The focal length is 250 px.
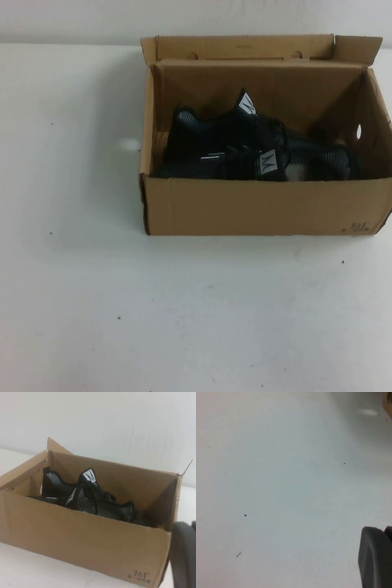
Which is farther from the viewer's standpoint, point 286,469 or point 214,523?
point 286,469

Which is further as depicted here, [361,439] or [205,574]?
[361,439]

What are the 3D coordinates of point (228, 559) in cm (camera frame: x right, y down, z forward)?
(-6.2, 6.6, 23.2)

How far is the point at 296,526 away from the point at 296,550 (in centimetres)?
3.1

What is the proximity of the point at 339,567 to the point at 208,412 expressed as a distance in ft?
1.212

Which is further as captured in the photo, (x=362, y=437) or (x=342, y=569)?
(x=362, y=437)

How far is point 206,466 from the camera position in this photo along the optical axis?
337 mm

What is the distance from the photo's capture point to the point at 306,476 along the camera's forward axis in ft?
1.102

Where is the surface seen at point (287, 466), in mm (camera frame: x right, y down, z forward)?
(-9, -33, 350)

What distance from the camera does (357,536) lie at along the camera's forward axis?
0.263 meters

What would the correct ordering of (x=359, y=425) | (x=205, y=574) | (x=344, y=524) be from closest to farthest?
(x=205, y=574) → (x=344, y=524) → (x=359, y=425)

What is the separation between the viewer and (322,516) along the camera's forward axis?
0.282 m

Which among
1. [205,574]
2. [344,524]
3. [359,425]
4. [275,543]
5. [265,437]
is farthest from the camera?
[359,425]

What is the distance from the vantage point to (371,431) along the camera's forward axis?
445mm

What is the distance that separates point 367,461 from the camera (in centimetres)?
37.2

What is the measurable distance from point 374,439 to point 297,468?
160 millimetres

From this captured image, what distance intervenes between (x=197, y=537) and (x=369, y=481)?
0.226 metres

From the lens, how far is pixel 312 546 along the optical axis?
0.821ft

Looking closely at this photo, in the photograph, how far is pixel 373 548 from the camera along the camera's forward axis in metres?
0.090

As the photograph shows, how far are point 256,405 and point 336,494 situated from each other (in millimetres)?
281

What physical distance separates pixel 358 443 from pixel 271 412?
6.97 inches

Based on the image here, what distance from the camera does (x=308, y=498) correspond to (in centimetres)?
30.3

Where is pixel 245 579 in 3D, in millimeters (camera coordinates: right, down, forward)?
(-43, 79, 218)
